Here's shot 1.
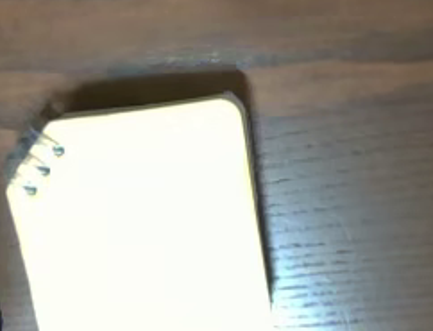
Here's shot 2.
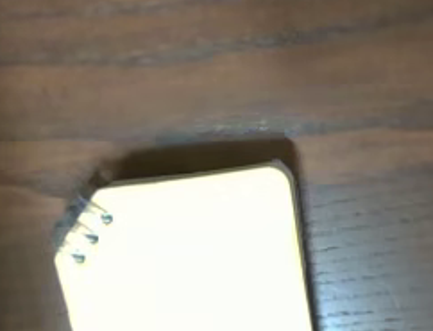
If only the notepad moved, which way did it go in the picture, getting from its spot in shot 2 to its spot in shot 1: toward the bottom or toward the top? toward the top
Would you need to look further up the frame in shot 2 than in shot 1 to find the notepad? no
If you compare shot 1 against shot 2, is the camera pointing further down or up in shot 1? down
